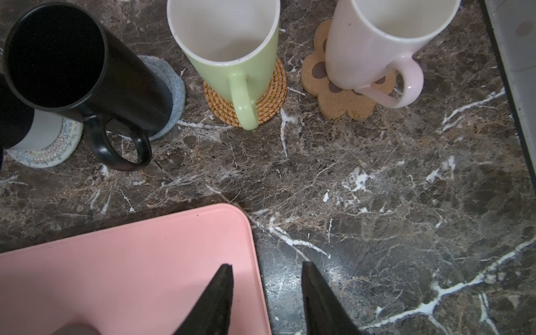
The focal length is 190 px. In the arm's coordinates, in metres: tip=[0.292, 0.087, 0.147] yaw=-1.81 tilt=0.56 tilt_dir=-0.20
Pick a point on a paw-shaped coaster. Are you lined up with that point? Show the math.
Paw-shaped coaster: at (337, 100)
Where the gripper would land: (271, 221)
Offset right in the picture ~ 0.083 m
Offset up in the picture ~ 0.141 m
Picture right, in the arm's axes = (cos(yaw), sin(yaw)) = (cos(-1.81), sin(-1.81)) = (-0.237, -0.972)
Picture up, in the arm's axes = (-sin(yaw), cos(yaw)) = (0.972, -0.237)
Move = offset right * picture right + offset up * picture up = 0.083 * (-0.237, -0.972) + 0.141 * (0.972, -0.237) = (0.117, -0.114) m
Target = tip + move = (0.292, 0.087) + (0.117, -0.114) = (0.409, -0.027) m
Length of the move = sqrt(0.117**2 + (-0.114)**2) = 0.163 m
Lined up (within 0.02 m)? 0.163 >= 0.02, so no
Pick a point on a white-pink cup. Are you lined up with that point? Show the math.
White-pink cup: at (378, 30)
Where the gripper would land: (271, 221)
Offset right in the picture ~ 0.076 m
Offset up in the picture ~ 0.143 m
Picture right, in the arm's axes = (cos(yaw), sin(yaw)) = (cos(-1.81), sin(-1.81)) = (-0.237, -0.972)
Picture up, in the arm's axes = (-sin(yaw), cos(yaw)) = (0.972, -0.237)
Move = offset right * picture right + offset up * picture up = 0.076 * (-0.237, -0.972) + 0.143 * (0.972, -0.237) = (0.121, -0.108) m
Target = tip + move = (0.292, 0.087) + (0.121, -0.108) = (0.413, -0.021) m
Length of the move = sqrt(0.121**2 + (-0.108)**2) = 0.162 m
Lined up (within 0.02 m)? 0.162 >= 0.02, so no
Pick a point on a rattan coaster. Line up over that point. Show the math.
Rattan coaster: at (270, 101)
Where the gripper would land: (271, 221)
Offset right in the picture ~ -0.001 m
Offset up in the picture ~ 0.140 m
Picture right, in the arm's axes = (cos(yaw), sin(yaw)) = (cos(-1.81), sin(-1.81)) = (-0.237, -0.972)
Picture up, in the arm's axes = (-sin(yaw), cos(yaw)) = (0.972, -0.237)
Move = offset right * picture right + offset up * picture up = -0.001 * (-0.237, -0.972) + 0.140 * (0.972, -0.237) = (0.136, -0.032) m
Target = tip + move = (0.292, 0.087) + (0.136, -0.032) = (0.428, 0.055) m
Length of the move = sqrt(0.136**2 + (-0.032)**2) = 0.140 m
Lined up to begin with (within 0.02 m)? 0.140 >= 0.02, so no
